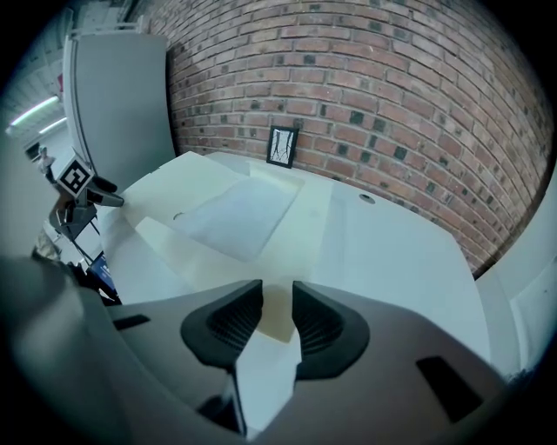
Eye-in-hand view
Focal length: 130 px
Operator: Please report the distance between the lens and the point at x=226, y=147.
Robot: Somewhere near 60.1cm.
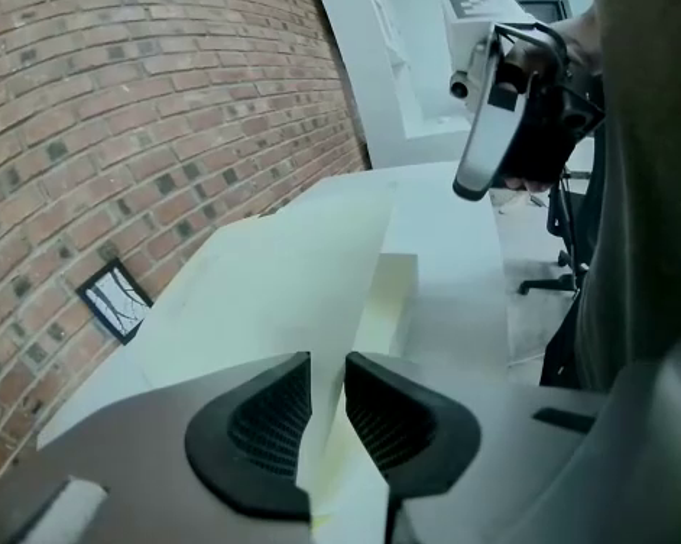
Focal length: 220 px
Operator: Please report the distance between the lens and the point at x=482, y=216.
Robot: Somewhere near 36.4cm.
